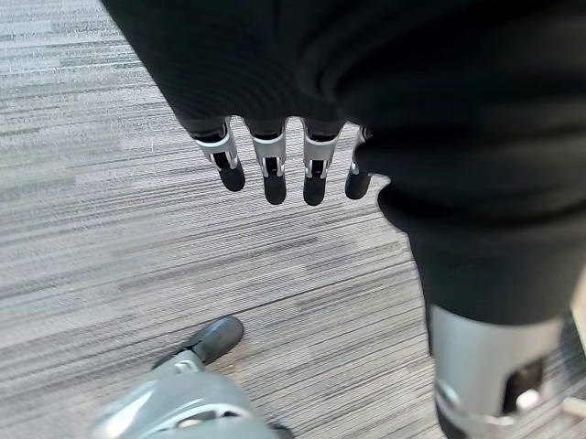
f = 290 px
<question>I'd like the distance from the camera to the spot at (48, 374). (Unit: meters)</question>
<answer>Around 0.477 m.</answer>
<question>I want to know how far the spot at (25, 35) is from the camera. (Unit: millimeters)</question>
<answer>Around 555 mm.</answer>
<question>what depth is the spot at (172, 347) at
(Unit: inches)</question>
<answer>Around 20.8 in.</answer>
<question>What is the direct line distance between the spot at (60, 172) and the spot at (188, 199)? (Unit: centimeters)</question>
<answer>Around 23.0 cm.</answer>
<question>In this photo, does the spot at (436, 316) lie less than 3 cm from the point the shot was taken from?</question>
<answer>Nope.</answer>
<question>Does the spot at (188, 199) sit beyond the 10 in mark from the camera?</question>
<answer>Yep.</answer>
